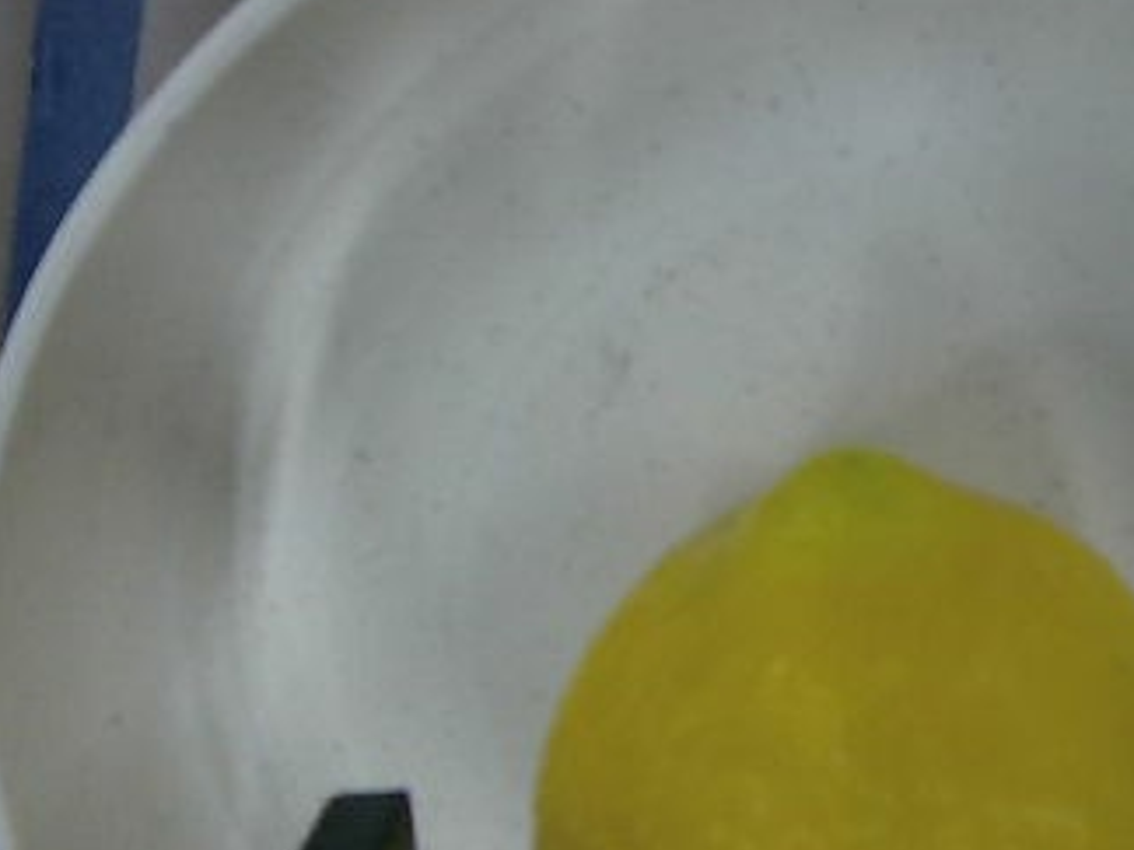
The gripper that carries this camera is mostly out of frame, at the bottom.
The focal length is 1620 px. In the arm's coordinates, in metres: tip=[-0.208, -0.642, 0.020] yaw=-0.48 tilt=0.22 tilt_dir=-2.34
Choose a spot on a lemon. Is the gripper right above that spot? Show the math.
Lemon: pixel (876, 792)
Going straight down, the gripper lands at: (902, 726)
Offset right in the image ≈ -0.003 m
Offset up in the image ≈ 0.031 m (measured in the arm's xy plane; from this camera angle, the point appears below the landing spot)
Image right, in the arm's axes = (cos(yaw), sin(yaw)) = (cos(-0.48), sin(-0.48)) = (0.887, -0.462)
Image up, in the arm's axes = (-sin(yaw), cos(yaw)) = (0.462, 0.887)
Move = offset right × image right + offset up × image up = -0.003 × (0.887, -0.462) + 0.031 × (0.462, 0.887) = (0.012, 0.029) m
New position = tip + move = (-0.208, -0.642) + (0.012, 0.029) = (-0.196, -0.613) m
Distance to move = √(0.012² + 0.029²) = 0.031 m
Lined up (within 0.02 m)? 0.031 ≥ 0.02, so no
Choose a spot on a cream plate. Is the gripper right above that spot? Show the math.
Cream plate: pixel (705, 29)
Going straight down, the gripper lands at: (902, 726)
Offset right in the image ≈ -0.019 m
Offset up in the image ≈ 0.078 m
Image right, in the arm's axes = (cos(yaw), sin(yaw)) = (cos(-0.48), sin(-0.48)) = (0.887, -0.462)
Image up, in the arm's axes = (-sin(yaw), cos(yaw)) = (0.462, 0.887)
Move = offset right × image right + offset up × image up = -0.019 × (0.887, -0.462) + 0.078 × (0.462, 0.887) = (0.019, 0.078) m
New position = tip + move = (-0.208, -0.642) + (0.019, 0.078) = (-0.189, -0.564) m
Distance to move = √(0.019² + 0.078²) = 0.080 m
Lined up (within 0.02 m)? 0.080 ≥ 0.02, so no
